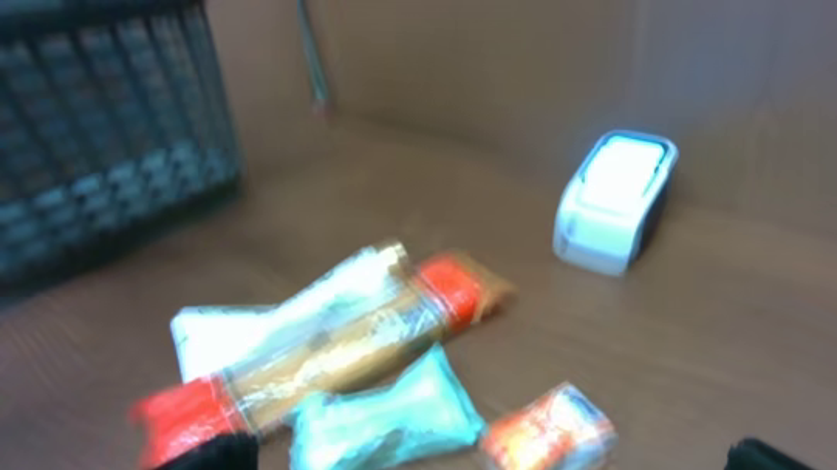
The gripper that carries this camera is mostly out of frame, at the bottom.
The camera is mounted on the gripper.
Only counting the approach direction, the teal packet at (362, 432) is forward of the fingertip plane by 19 cm.
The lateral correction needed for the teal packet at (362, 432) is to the left.
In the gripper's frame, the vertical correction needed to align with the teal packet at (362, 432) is 17 cm down.
